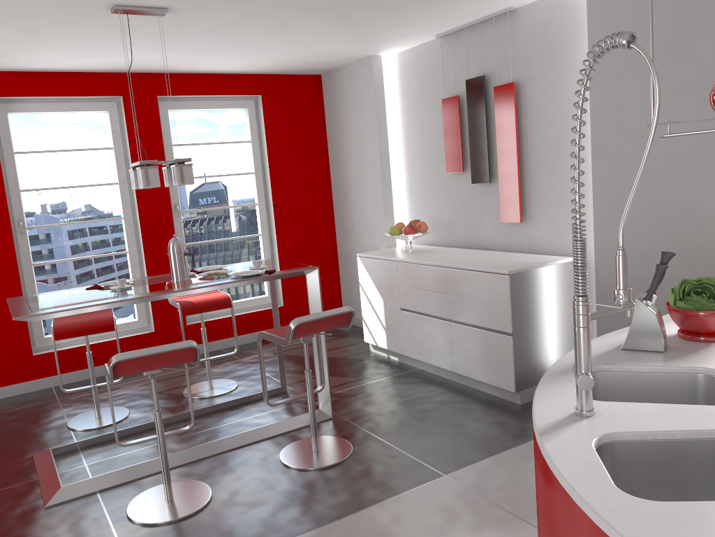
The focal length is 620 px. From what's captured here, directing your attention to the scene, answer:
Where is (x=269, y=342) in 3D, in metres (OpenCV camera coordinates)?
(-0.50, 0.42, 3.52)

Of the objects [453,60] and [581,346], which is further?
[453,60]

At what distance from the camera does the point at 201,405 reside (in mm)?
4484

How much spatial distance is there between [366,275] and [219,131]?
2.09m

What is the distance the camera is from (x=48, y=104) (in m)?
5.18

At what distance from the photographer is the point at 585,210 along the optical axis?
13.4 feet

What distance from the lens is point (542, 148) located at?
14.2ft

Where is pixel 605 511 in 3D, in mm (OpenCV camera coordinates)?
(463, 453, 1155)

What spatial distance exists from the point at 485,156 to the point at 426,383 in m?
1.77

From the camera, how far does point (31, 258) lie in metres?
5.22

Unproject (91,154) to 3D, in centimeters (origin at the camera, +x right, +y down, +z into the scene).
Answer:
(-232, -99, 540)

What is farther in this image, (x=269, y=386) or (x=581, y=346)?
(x=269, y=386)

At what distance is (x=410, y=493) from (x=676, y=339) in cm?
147

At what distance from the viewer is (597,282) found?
3849mm

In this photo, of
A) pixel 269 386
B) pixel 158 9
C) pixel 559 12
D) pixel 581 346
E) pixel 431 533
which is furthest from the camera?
pixel 269 386

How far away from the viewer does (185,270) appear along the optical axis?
3781mm

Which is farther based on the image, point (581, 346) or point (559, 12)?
point (559, 12)

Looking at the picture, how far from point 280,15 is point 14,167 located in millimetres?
2696

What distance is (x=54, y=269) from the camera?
5318 millimetres

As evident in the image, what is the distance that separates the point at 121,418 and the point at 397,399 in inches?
76.3

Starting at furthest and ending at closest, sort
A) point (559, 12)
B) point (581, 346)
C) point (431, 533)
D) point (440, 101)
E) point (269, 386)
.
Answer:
1. point (440, 101)
2. point (269, 386)
3. point (559, 12)
4. point (431, 533)
5. point (581, 346)

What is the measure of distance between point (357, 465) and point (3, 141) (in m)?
3.94

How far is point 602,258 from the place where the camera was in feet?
12.4
